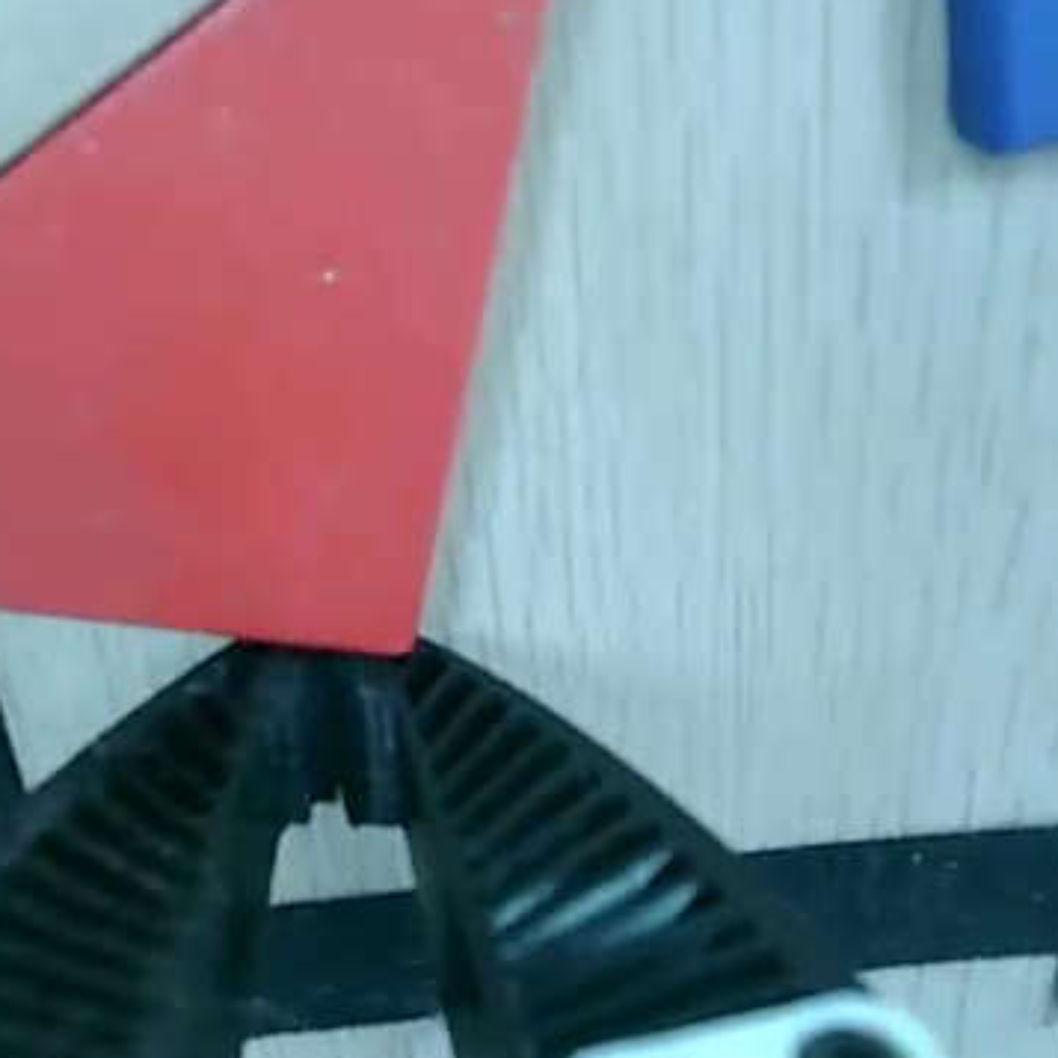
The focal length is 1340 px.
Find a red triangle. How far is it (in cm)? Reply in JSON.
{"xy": [194, 366], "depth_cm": 10.6}
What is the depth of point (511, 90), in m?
0.10
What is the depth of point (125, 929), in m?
0.09
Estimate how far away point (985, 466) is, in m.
0.11
